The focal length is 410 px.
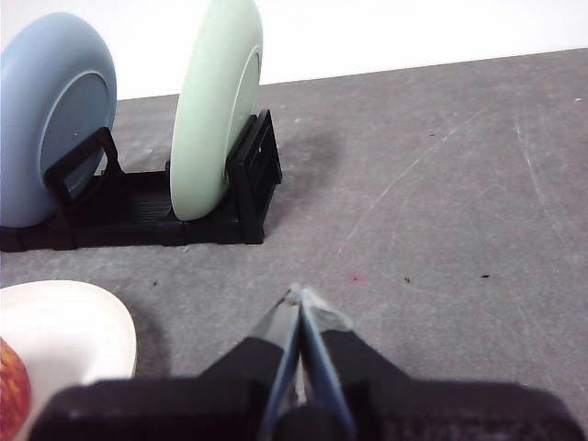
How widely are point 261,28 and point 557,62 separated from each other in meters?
0.520

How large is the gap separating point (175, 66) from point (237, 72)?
1.747ft

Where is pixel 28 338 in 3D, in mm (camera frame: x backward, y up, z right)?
(-290, -83, -190)

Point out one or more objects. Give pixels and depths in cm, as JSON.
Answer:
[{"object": "apple", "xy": [12, 387], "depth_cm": 22.0}]

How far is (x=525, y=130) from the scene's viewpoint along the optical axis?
18.29 inches

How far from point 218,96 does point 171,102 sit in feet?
1.653

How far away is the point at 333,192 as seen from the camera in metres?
0.414

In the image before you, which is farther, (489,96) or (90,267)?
(489,96)

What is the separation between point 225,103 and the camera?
288mm

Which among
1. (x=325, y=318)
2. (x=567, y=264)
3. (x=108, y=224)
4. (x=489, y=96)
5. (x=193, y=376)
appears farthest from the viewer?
(x=489, y=96)

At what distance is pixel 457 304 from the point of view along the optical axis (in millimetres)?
274

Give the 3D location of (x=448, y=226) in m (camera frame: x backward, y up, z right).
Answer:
(-0.342, -0.006, 0.122)

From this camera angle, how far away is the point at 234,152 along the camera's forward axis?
32.9 cm

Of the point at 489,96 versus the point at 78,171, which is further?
the point at 489,96

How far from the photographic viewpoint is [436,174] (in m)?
0.414

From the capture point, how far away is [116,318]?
27.5cm

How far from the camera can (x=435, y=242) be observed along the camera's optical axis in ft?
1.077
